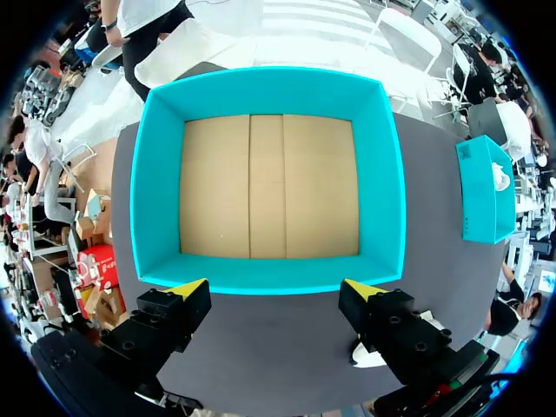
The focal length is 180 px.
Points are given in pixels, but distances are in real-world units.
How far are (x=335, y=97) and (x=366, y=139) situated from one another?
0.09m

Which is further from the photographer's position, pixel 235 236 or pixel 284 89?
pixel 235 236

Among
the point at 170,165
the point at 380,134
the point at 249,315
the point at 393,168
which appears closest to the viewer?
the point at 393,168

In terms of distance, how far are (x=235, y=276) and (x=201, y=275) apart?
4.8cm

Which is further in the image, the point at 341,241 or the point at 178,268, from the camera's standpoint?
the point at 341,241

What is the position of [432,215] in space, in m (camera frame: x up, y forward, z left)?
(-0.008, 0.341, -0.395)

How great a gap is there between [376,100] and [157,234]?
0.41m

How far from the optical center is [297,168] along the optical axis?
0.33 meters

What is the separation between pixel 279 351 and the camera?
0.34 m

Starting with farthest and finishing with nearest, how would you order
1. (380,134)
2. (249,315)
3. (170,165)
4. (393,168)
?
(249,315) → (170,165) → (380,134) → (393,168)

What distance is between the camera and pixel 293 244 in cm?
33.2

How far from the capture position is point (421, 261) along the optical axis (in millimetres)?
342

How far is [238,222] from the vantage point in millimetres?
331

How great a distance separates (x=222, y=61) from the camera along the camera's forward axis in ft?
1.16

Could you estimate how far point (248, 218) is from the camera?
1.086ft

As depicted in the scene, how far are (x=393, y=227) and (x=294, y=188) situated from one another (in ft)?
0.60

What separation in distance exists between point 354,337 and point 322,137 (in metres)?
0.46

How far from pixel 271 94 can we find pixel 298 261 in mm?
291

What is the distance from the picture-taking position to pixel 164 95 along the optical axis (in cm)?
21.6

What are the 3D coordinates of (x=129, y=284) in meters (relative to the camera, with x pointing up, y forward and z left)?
(-0.187, 0.336, 0.384)

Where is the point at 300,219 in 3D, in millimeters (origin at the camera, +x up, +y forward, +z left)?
(-12, 333, -43)

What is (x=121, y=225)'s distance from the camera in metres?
0.34
